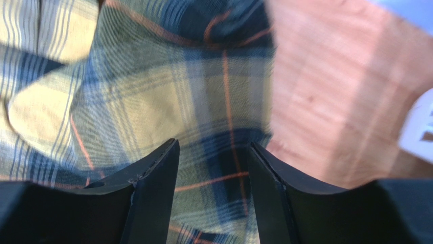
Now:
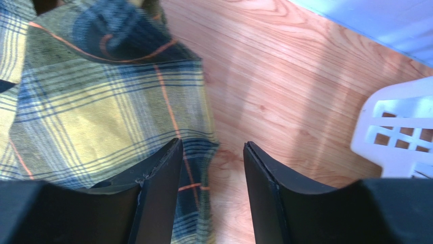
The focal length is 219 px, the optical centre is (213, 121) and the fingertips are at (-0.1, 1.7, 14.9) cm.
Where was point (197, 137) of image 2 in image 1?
[249, 127]
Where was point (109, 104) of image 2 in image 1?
[168, 90]
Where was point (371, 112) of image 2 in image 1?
[426, 109]
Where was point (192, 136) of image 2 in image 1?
[244, 126]
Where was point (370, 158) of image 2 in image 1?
[415, 154]
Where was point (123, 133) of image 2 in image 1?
[178, 119]
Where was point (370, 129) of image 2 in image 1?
[421, 127]
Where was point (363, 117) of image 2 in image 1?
[415, 114]
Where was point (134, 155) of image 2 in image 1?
[186, 142]
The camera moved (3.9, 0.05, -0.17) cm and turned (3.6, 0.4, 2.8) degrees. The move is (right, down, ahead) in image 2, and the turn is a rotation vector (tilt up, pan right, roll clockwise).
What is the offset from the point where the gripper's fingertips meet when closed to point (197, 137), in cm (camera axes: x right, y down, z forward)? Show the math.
In image 1: (249, 127)
Lens distortion: small
Without the rotation = (249, 127) rotated by (-3.6, -0.4, -2.8) degrees = (248, 139)
Shift in x = 248 − 197 = 51 px
Pixels from centre = 248 − 213 = 35 px
Depth = (focal length × move right − pixels from centre × move ahead) ÷ shift = (219 × 3.9 − 35 × (-0.17)) ÷ 51 = (854.1 − (-5.95)) ÷ 51 = 860.05 ÷ 51 = 16.9 cm
Right of the camera = (x − centre x) × depth ÷ focal length = (197 − 213) × 16.9 ÷ 219 = -1.2 cm
Down from the camera = (y − centre y) × depth ÷ focal length = (137 − 121) × 16.9 ÷ 219 = 1.2 cm
From the fingertips = (right, down, depth) − fingertips = (-1.2, 1.2, 16.9) − (-0.1, 1.7, 14.9) = (-1.1, -0.5, 2.0) cm
Is that point where the fingertips would close? no
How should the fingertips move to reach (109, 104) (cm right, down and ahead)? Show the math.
In image 1: (168, 90)
Lens distortion: small
Without the rotation = (168, 90) rotated by (-3.6, -0.4, -2.8) degrees = (166, 106)
Shift in x = 166 − 109 = 57 px
Pixels from centre = 166 − 213 = -47 px
Depth = (focal length × move right − pixels from centre × move ahead) ÷ shift = (219 × 3.9 − (-47) × (-0.17)) ÷ 57 = (854.1 − 7.99) ÷ 57 = 846.11 ÷ 57 = 14.8 cm
Right of the camera = (x − centre x) × depth ÷ focal length = (109 − 213) × 14.8 ÷ 219 = -7.0 cm
Down from the camera = (y − centre y) × depth ÷ focal length = (104 − 121) × 14.8 ÷ 219 = -1.1 cm
From the fingertips = (right, down, depth) − fingertips = (-7.0, -1.1, 14.8) − (-0.1, 1.7, 14.9) = (-6.9, -2.8, -0.1) cm
Is that point where the fingertips would close? no
